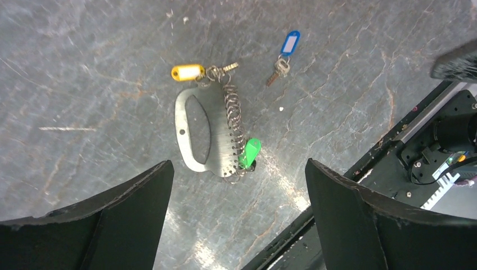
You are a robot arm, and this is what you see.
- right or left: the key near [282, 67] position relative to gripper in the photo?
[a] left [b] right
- b
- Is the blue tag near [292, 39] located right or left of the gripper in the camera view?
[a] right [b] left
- a
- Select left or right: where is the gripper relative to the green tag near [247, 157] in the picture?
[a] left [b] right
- a
